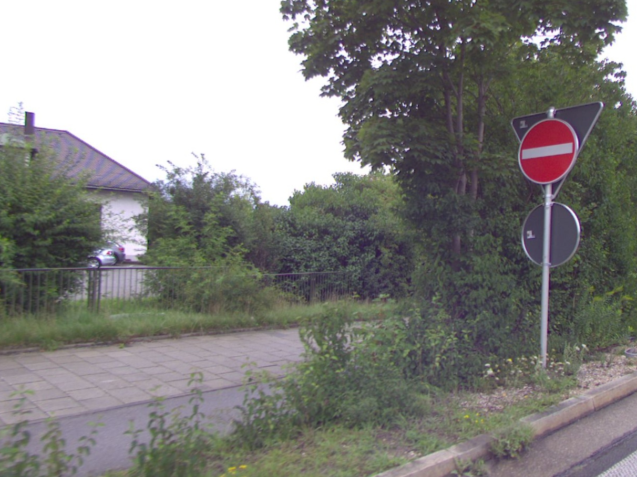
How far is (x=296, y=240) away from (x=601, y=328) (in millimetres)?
9512

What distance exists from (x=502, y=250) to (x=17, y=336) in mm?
6820

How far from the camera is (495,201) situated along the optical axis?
273 inches

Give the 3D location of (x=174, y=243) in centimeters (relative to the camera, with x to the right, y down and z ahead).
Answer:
(-324, 10, 1215)

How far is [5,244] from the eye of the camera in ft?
27.7

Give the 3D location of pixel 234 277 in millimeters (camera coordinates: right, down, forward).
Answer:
(-1644, 748, 10491)

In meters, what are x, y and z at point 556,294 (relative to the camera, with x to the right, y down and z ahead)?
(3.64, 0.82, 7.71)

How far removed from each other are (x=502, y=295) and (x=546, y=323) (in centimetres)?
96

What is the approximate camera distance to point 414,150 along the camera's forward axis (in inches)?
225

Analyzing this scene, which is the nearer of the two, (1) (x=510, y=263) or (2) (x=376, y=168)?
(2) (x=376, y=168)

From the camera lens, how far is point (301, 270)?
14.7 metres

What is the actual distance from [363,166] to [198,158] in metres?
7.29

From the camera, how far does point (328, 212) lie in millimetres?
16832

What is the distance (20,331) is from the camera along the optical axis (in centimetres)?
758

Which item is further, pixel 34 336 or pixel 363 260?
pixel 363 260

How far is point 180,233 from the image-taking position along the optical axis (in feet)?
41.4

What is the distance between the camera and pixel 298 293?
14.6 metres

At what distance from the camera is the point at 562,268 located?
7.77 meters

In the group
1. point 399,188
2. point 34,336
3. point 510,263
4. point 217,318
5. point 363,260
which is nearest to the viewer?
point 399,188

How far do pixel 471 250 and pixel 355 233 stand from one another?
9.36 meters

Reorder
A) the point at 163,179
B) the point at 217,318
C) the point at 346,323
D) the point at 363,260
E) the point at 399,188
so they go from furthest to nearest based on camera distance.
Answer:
1. the point at 363,260
2. the point at 163,179
3. the point at 346,323
4. the point at 217,318
5. the point at 399,188

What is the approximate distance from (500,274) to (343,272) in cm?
882

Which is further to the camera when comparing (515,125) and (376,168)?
(515,125)
